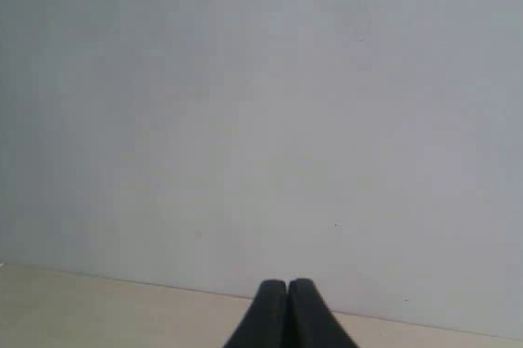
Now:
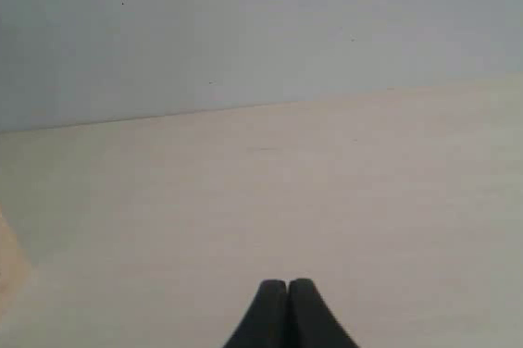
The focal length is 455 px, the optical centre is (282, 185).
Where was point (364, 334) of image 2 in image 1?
out of view
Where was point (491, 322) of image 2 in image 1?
out of view
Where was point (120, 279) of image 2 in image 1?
out of view
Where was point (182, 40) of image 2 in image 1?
[384, 263]
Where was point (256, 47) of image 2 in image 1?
[461, 283]
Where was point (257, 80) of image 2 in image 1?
[456, 309]
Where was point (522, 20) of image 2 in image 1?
out of view
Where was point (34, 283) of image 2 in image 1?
out of view
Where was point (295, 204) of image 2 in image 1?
out of view
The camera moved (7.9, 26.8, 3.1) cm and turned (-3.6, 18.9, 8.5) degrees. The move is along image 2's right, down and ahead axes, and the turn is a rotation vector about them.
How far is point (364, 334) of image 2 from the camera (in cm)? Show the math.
In image 1: out of view, so can't triangulate
Estimated depth: about 33.7 cm
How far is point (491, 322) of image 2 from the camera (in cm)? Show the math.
In image 1: out of view, so can't triangulate
Estimated depth: about 33.4 cm
